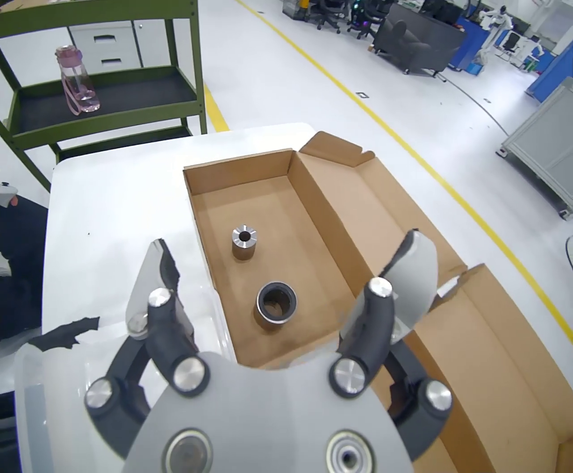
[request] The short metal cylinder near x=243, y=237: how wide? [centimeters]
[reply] 3.5
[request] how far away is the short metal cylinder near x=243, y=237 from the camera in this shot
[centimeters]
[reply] 33.0
